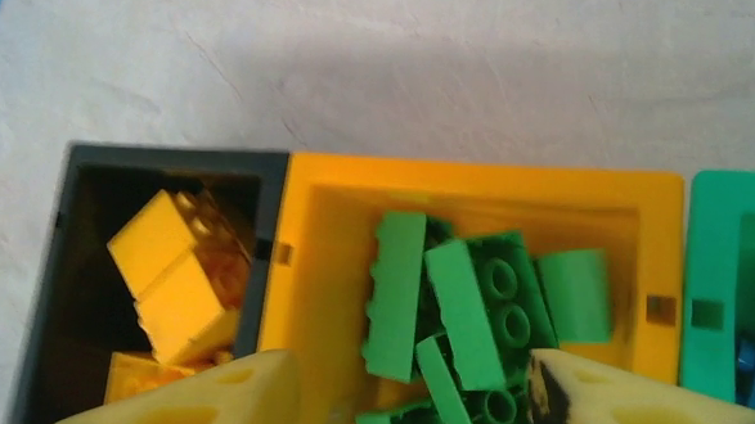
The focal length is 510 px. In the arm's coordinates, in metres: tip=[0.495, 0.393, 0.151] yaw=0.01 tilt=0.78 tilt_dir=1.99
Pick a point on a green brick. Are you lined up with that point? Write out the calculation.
Green brick: at (574, 276)
Going straight down, the gripper lands at: (495, 348)
Error right in the picture ≈ 0.024 m
Error up in the picture ≈ 0.022 m
Picture right, in the arm's axes = (cos(yaw), sin(yaw)) = (cos(0.01), sin(0.01)) = (1.000, 0.010)
Picture up, in the arm's axes = (-sin(yaw), cos(yaw)) = (-0.010, 1.000)
Move = error right × picture right + error up × picture up = 0.024 × (1.000, 0.010) + 0.022 × (-0.010, 1.000) = (0.024, 0.022) m
New position = tip + move = (0.495, 0.393) + (0.024, 0.022) = (0.519, 0.415) m
Length of the move = √(0.024² + 0.022²) = 0.033 m
Lined up (within 0.02 m)? 0.033 ≥ 0.02, so no
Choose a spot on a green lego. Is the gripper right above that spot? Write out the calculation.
Green lego: at (485, 285)
Going straight down, the gripper lands at: (495, 348)
Error right in the picture ≈ -0.003 m
Error up in the picture ≈ 0.019 m
Picture right, in the arm's axes = (cos(yaw), sin(yaw)) = (cos(0.01), sin(0.01)) = (1.000, 0.010)
Picture up, in the arm's axes = (-sin(yaw), cos(yaw)) = (-0.010, 1.000)
Move = error right × picture right + error up × picture up = -0.003 × (1.000, 0.010) + 0.019 × (-0.010, 1.000) = (-0.003, 0.019) m
New position = tip + move = (0.495, 0.393) + (-0.003, 0.019) = (0.492, 0.412) m
Length of the move = √((-0.003)² + 0.019²) = 0.019 m
Lined up (within 0.02 m)? 0.019 < 0.02, so yes
